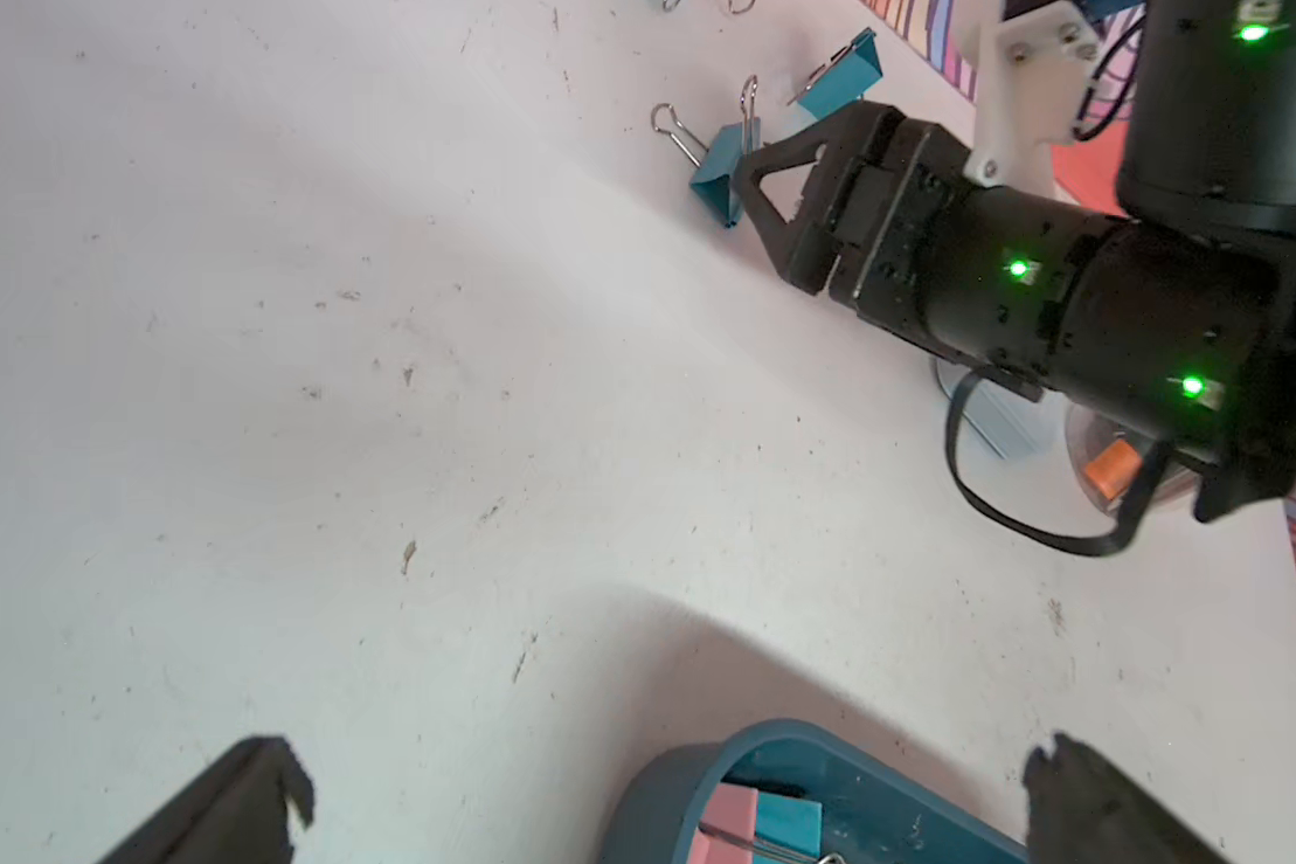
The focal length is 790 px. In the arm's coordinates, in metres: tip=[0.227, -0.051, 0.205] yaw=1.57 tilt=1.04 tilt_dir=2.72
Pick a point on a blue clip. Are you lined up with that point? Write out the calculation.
Blue clip: pixel (850, 66)
Going straight down, the gripper lands at: (293, 757)
Error right in the picture ≈ 0.242 m
Error up in the picture ≈ 0.345 m
Picture right, in the arm's axes = (cos(yaw), sin(yaw)) = (cos(1.57), sin(1.57)) = (0.001, 1.000)
Picture up, in the arm's axes = (-sin(yaw), cos(yaw)) = (-1.000, 0.001)
Move = error right × picture right + error up × picture up = 0.242 × (0.001, 1.000) + 0.345 × (-1.000, 0.001) = (-0.345, 0.242) m
Goal = tip + move = (0.227, -0.051) + (-0.345, 0.242) = (-0.118, 0.191) m
Distance to move = √((-0.345)² + 0.242²) = 0.421 m
Lined up (within 0.02 m)? 0.421 ≥ 0.02, so no
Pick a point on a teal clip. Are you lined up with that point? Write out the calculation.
Teal clip: pixel (693, 147)
Going straight down, the gripper lands at: (293, 757)
Error right in the picture ≈ 0.155 m
Error up in the picture ≈ 0.279 m
Picture right, in the arm's axes = (cos(yaw), sin(yaw)) = (cos(1.57), sin(1.57)) = (0.001, 1.000)
Picture up, in the arm's axes = (-sin(yaw), cos(yaw)) = (-1.000, 0.001)
Move = error right × picture right + error up × picture up = 0.155 × (0.001, 1.000) + 0.279 × (-1.000, 0.001) = (-0.279, 0.155) m
Goal = tip + move = (0.227, -0.051) + (-0.279, 0.155) = (-0.052, 0.104) m
Distance to move = √((-0.279)² + 0.155²) = 0.319 m
Lined up (within 0.02 m)? 0.319 ≥ 0.02, so no
